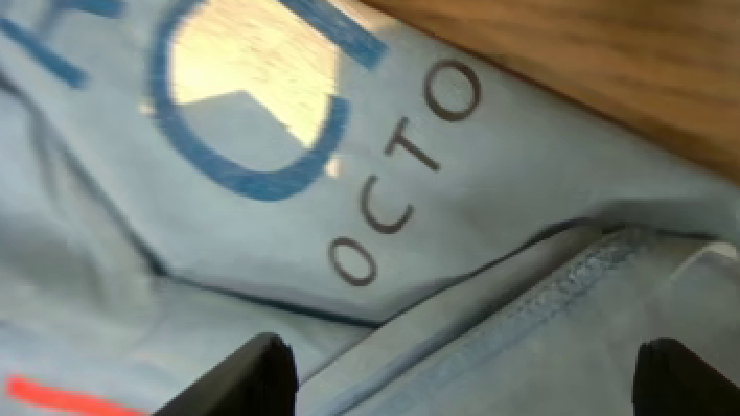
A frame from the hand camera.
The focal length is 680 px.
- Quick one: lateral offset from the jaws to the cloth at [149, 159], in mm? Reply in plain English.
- It's 83mm left.
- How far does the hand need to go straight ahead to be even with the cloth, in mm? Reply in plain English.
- Still 86mm.
